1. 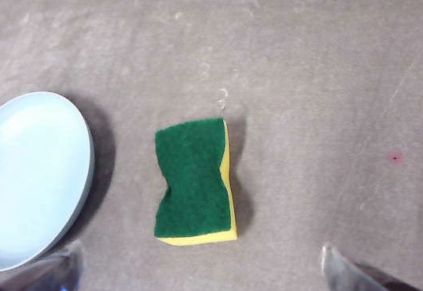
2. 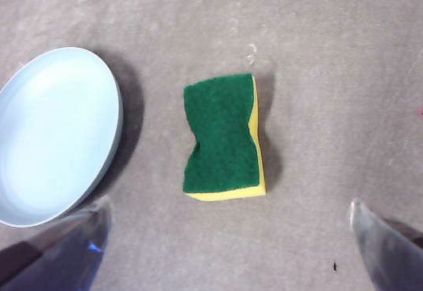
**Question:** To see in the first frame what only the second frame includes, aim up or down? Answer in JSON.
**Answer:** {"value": "down"}

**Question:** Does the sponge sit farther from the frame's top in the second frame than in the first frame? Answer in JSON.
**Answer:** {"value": "no"}

